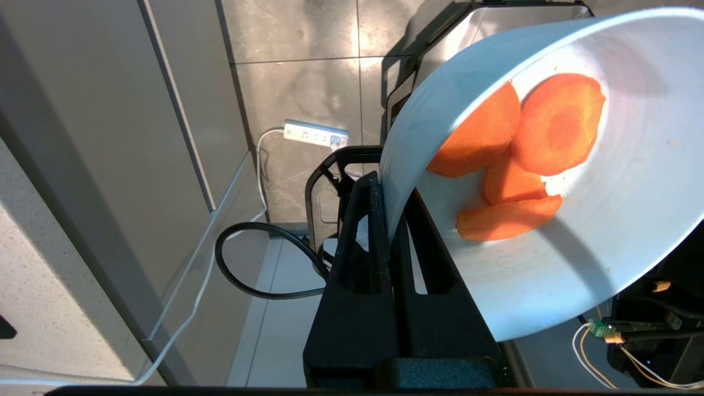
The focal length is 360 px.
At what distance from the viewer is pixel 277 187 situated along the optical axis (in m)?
1.309

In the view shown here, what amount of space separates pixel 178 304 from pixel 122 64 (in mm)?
415

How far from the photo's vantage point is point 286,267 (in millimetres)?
1200

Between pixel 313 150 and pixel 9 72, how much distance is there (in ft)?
2.931

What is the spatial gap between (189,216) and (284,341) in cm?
45.5

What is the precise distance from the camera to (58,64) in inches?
16.17

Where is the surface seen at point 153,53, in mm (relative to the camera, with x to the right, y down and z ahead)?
(-343, -257, 606)

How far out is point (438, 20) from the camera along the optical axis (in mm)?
969

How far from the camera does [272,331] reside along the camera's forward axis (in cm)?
99.6

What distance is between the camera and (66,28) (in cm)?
42.6

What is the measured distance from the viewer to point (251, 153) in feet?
3.964

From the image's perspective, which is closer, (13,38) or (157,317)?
(13,38)

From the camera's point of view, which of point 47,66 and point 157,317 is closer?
point 47,66

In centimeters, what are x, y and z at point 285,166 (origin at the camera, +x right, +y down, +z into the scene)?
(-23.6, -12.8, 125.8)

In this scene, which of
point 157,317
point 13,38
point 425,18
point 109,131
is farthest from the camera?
point 425,18

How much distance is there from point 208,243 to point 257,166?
47.9cm

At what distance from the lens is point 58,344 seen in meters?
0.450

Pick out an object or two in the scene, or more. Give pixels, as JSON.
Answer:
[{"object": "small white deep-sided bowl", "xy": [599, 237]}, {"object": "orange carrot slices", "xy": [516, 154]}]
